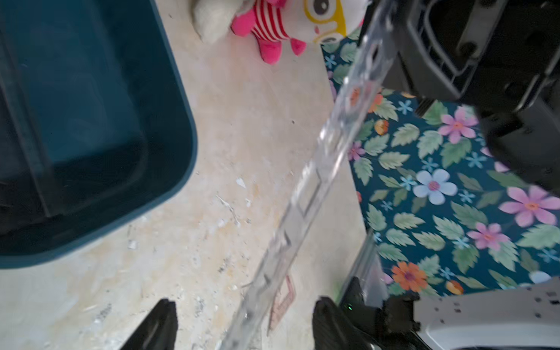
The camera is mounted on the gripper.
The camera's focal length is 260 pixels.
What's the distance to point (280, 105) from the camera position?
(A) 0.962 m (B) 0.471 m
(B)

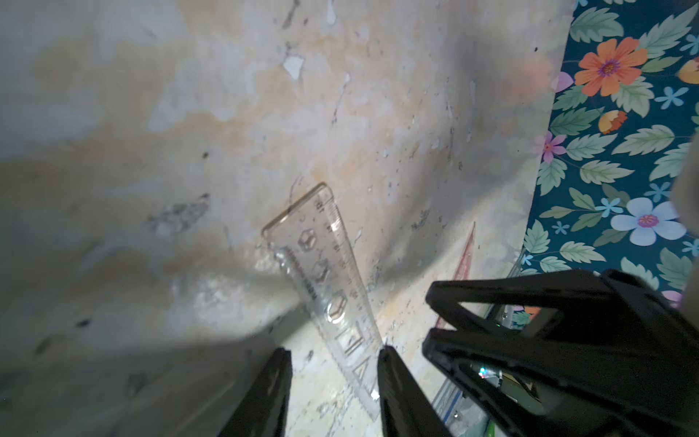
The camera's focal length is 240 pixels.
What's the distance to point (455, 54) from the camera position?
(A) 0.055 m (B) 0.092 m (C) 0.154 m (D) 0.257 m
(C)

